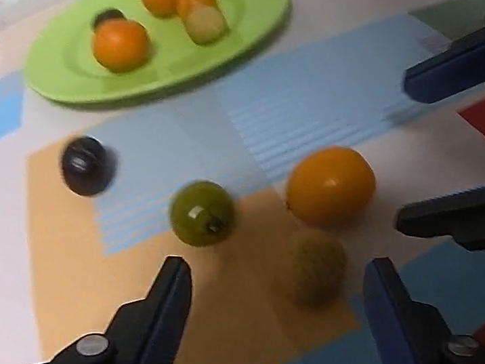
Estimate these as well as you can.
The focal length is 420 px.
To fit around the speckled yellow-brown fruit located at (313,268), the fingers should spread 2.3 cm.
The span of the green fruit located at (200,209) from edge to edge is 2.7 cm.
Going straight from the green plate located at (61,68) to the green fruit located at (200,209) covers 19.8 cm.
